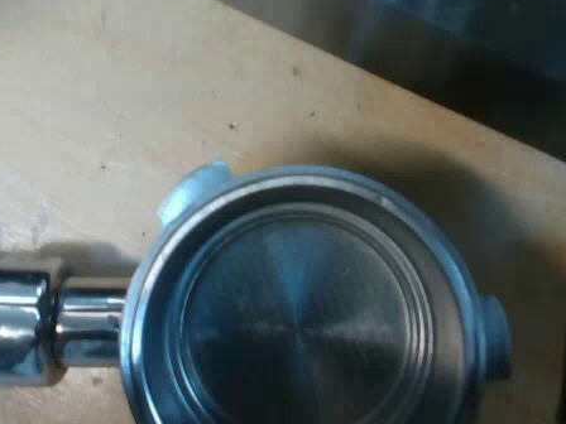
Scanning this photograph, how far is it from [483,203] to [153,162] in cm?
7.1

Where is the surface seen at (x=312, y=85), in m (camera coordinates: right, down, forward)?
(0.006, -0.027, 0.165)

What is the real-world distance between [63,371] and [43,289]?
19mm

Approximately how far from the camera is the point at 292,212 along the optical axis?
0.456 ft

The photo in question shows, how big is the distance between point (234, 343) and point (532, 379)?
0.065 m

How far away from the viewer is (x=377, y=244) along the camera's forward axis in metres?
0.139

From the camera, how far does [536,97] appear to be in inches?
4.78

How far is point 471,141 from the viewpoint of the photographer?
163 mm

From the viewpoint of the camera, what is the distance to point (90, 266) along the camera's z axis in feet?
0.552

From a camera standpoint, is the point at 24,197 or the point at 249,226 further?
the point at 24,197

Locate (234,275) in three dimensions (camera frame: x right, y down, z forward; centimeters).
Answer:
(-0.9, 1.2, 14.1)

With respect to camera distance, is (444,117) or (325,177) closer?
(325,177)

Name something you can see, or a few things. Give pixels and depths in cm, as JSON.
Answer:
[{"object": "holder", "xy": [300, 335], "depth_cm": 14.2}, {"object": "desk", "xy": [28, 114], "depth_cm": 16.8}]

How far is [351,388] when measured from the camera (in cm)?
14.1

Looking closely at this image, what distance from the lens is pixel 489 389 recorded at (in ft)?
0.538

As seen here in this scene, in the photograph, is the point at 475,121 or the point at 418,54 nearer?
the point at 418,54

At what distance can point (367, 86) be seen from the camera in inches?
6.45

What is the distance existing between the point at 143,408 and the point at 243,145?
0.063 metres
